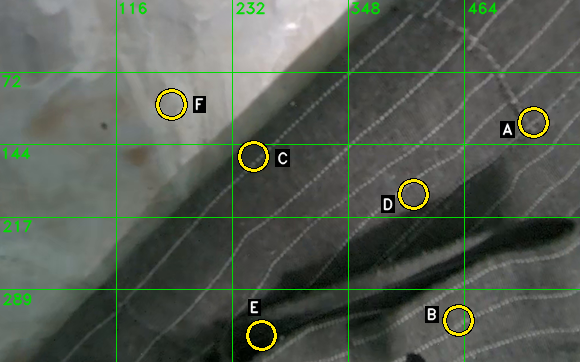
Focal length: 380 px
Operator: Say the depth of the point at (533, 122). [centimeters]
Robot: 10.0 centimetres
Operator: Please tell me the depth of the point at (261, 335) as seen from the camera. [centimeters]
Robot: 10.0 centimetres
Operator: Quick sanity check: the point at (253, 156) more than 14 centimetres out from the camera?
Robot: no
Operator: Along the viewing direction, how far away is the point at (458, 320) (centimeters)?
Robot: 10.2 centimetres
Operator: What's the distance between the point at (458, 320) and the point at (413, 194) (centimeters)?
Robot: 3.3 centimetres
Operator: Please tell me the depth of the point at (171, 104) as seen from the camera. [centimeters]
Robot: 8.5 centimetres
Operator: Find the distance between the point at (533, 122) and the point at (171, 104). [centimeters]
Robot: 9.4 centimetres
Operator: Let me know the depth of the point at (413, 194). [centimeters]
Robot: 10.1 centimetres
